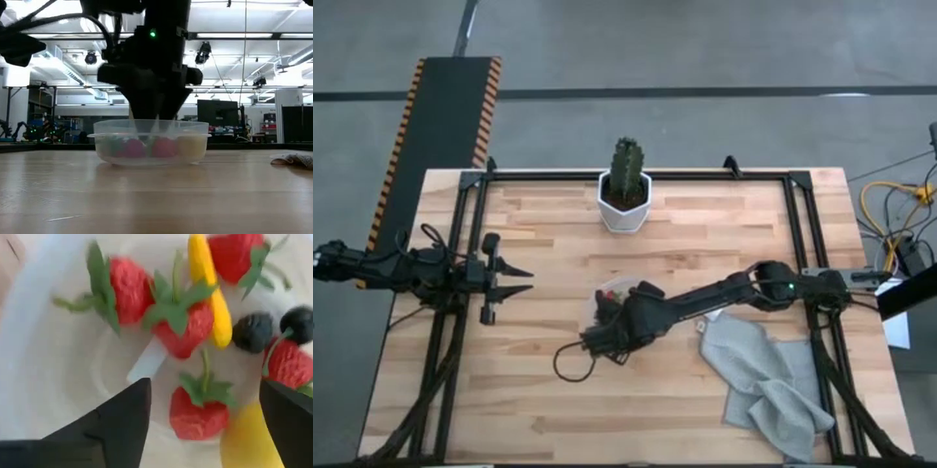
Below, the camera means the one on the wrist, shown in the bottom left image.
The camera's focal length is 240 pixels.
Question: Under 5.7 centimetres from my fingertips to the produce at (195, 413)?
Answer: yep

